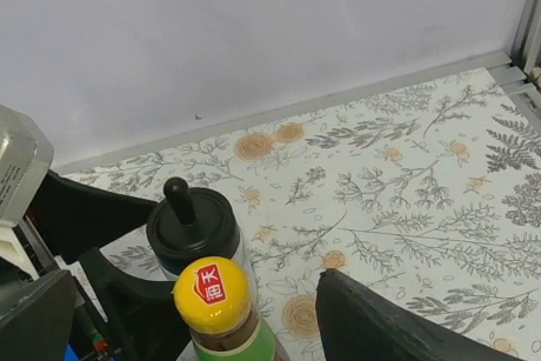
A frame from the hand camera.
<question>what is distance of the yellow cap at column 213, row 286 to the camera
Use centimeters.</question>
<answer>It's 21.8 centimeters away.</answer>
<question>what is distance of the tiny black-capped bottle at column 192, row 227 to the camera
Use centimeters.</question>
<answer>It's 34.3 centimeters away.</answer>
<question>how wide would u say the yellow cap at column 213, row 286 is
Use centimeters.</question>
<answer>It's about 3.1 centimeters across.</answer>
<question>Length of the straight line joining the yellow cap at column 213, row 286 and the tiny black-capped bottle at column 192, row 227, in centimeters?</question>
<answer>My estimate is 12.7 centimeters.</answer>
